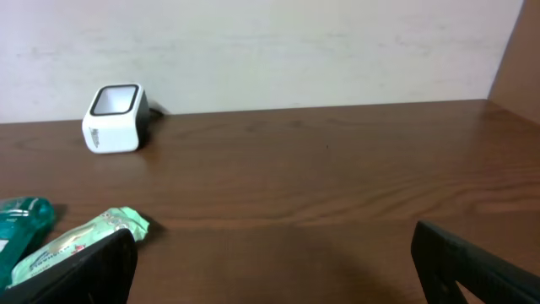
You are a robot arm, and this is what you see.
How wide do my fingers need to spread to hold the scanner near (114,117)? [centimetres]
10.8 cm
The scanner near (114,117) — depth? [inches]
17.2 in
